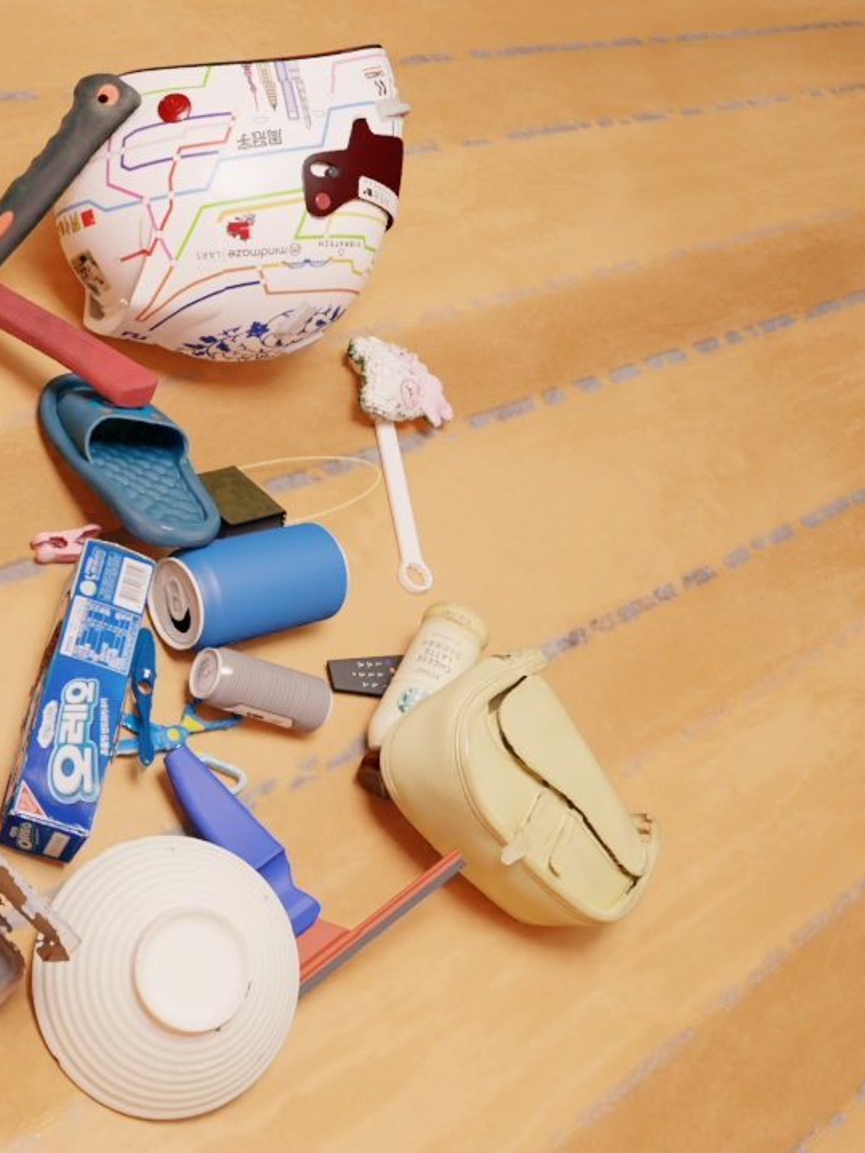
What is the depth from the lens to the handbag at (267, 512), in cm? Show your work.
Edges: (209, 496), (369, 463)
Actual span across the line of sight: about 13.4 cm
Span in pixels = sqrt((369 - 209)^2 + (496 - 463)^2) = 163 px
Focal length: about 1470 px
Distance = focal length * actual span / span in pixels = 1470 * 13.4 / 163 = 120.8 cm
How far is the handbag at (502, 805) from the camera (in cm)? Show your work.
Edges: (455, 678), (617, 921)
Actual span across the line of sight: about 22.0 cm
Span in pixels = sqrt((617 - 455)^2 + (921 - 678)^2) = 292 px
Distance = focal length * actual span / span in pixels = 1470 * 22.0 / 292 = 110.8 cm
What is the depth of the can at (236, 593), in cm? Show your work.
Edges: (148, 609), (346, 560)
Actual span across the line of sight: about 15.5 cm
Span in pixels = sqrt((346 - 148)^2 + (609 - 560)^2) = 204 px
Distance = focal length * actual span / span in pixels = 1470 * 15.5 / 204 = 111.7 cm
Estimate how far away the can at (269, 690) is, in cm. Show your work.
Edges: (190, 667), (330, 713)
Actual span across the line of sight: about 10.9 cm
Span in pixels = sqrt((330 - 190)^2 + (713 - 667)^2) = 147 px
Distance = focal length * actual span / span in pixels = 1470 * 10.9 / 147 = 109.0 cm
